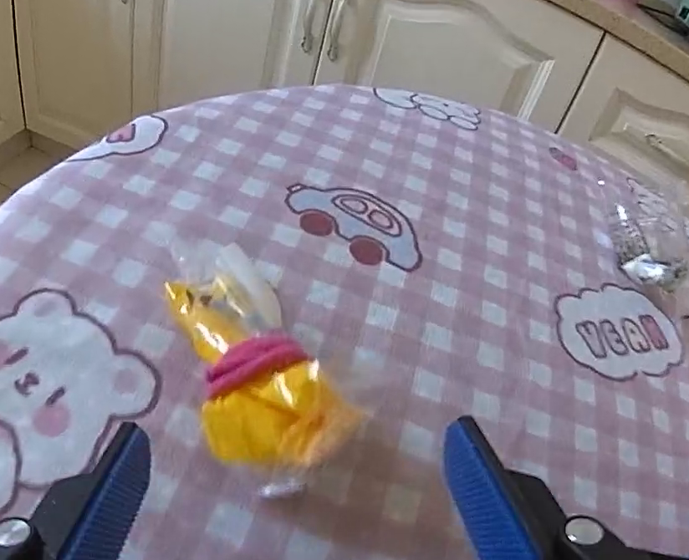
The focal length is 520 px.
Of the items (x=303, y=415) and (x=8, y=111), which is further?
(x=8, y=111)

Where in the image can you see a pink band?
(256, 364)

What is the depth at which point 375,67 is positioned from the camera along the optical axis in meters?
0.792

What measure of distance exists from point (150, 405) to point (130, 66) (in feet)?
3.349

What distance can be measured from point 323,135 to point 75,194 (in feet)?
0.458

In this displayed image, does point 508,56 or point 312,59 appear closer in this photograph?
point 508,56

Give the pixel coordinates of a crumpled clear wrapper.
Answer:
(645, 243)

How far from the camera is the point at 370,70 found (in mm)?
800

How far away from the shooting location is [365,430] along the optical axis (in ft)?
0.549

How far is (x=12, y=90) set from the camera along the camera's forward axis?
3.538 ft

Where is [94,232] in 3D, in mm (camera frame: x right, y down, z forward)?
(-102, -20, 195)

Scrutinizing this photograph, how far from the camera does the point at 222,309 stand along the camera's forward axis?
0.538 ft

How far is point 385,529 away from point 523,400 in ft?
0.264

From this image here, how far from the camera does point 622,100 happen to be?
2.193 feet

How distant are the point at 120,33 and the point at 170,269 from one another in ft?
3.144

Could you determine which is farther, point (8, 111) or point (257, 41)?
point (8, 111)

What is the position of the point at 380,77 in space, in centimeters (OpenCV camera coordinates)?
(6.4, -33.2, 80.0)

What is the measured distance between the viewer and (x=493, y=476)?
0.093 m

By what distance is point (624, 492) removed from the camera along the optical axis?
0.569 ft
